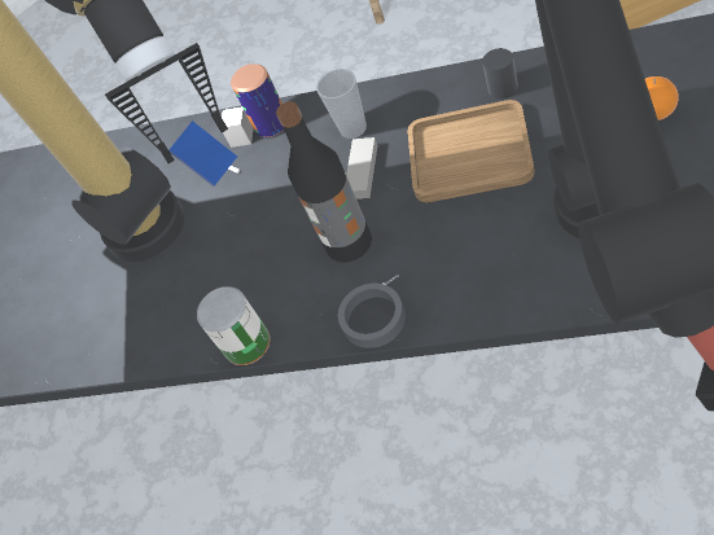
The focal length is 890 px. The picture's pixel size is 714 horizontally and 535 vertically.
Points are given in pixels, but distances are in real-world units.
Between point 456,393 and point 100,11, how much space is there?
1174 mm

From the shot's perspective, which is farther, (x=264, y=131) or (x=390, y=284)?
(x=264, y=131)

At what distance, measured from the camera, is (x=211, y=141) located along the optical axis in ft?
3.610

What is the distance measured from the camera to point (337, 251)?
4.436 ft

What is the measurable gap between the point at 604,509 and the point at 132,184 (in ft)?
3.508

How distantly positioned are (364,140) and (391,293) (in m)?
0.317

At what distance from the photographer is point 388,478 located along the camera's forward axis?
1861 mm

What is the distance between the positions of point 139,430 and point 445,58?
51.85 inches

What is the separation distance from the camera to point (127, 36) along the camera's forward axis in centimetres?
105.7

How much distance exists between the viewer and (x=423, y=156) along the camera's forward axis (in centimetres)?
144.9

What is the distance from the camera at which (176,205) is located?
4.900 feet

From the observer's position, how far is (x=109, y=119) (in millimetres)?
2766

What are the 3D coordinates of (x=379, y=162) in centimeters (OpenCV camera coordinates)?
(3.6, -17.5, 147.1)

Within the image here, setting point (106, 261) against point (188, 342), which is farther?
point (106, 261)

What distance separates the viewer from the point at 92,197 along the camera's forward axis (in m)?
1.390

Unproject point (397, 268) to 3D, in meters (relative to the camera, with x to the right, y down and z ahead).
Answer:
(0.061, 0.002, 1.340)
